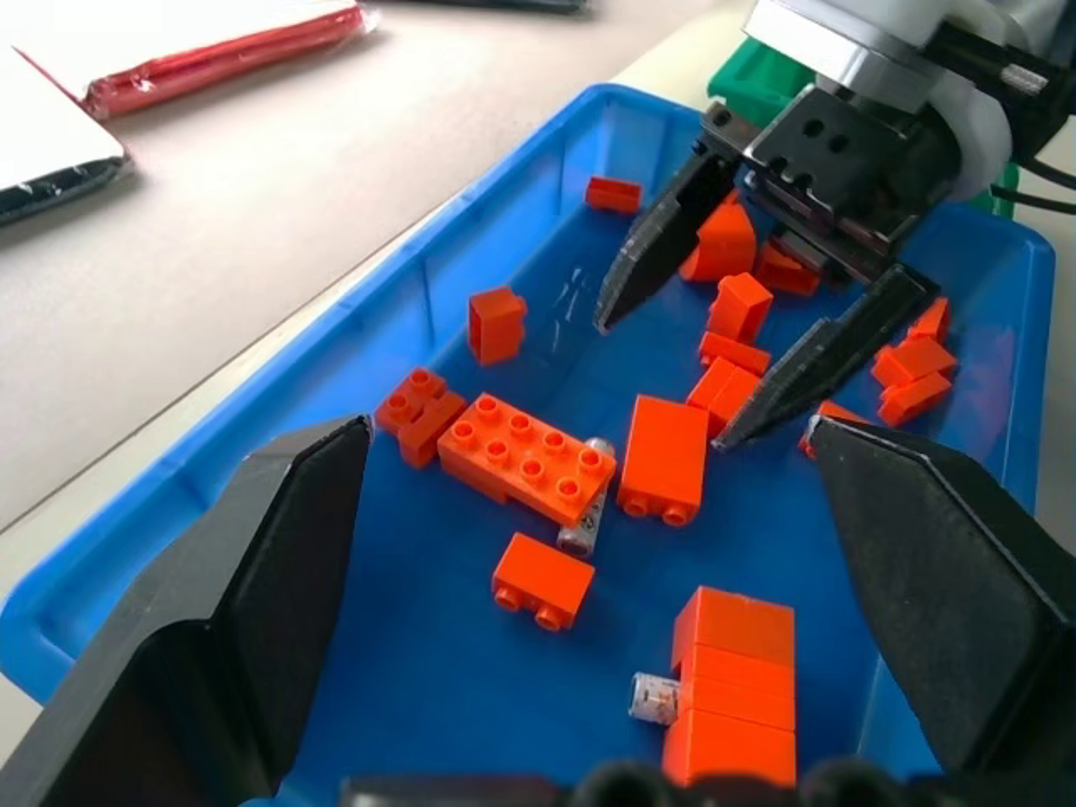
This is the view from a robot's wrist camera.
How wide should I open the fingers to get around the small orange toy brick at pixel [543, 580] (inches)? Round it. Use a full sentence.
In reality, the small orange toy brick at pixel [543, 580] is 1 inch wide.
Compute the depth of the small orange toy brick at pixel [543, 580] in camera coordinates. Measure in inches. Round it. Use a full sentence.
Along the camera's viewing axis, the small orange toy brick at pixel [543, 580] is 8 inches out.
